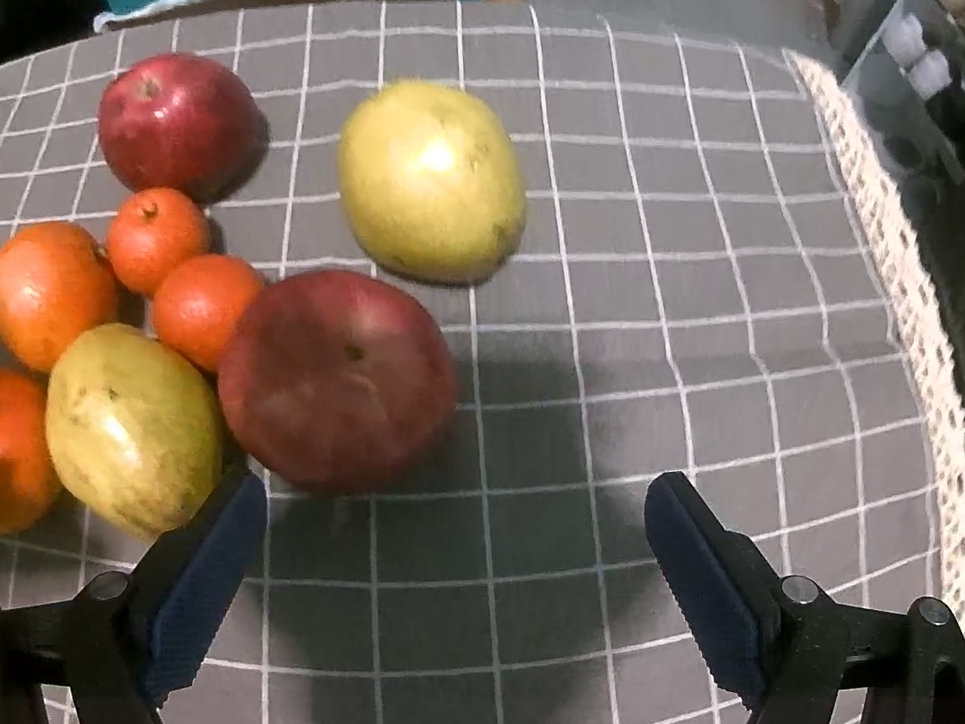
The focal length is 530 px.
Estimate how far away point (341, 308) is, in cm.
15.2
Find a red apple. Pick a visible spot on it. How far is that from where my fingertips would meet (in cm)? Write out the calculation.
Where the fingertips would meet: pixel (461, 484), depth ~ 12.9 cm
Red apple: pixel (338, 373), depth ~ 14.3 cm
Forward = object depth - fingertip depth = 14.3 - 12.9 = 1.4 cm
Right of the fingertips ~ -3.3 cm
Down from the fingertips ~ -2.7 cm
Straight-line distance = sqrt(forward**2 + right**2 + down**2) = sqrt(1.4**2 + (-3.3)**2 + (-2.7)**2) = 4.5 cm
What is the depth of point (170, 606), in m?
0.067
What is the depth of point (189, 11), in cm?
36.7
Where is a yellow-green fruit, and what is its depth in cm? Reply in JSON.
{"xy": [434, 198], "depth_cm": 17.4}
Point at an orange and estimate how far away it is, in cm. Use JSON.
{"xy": [50, 283], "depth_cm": 15.2}
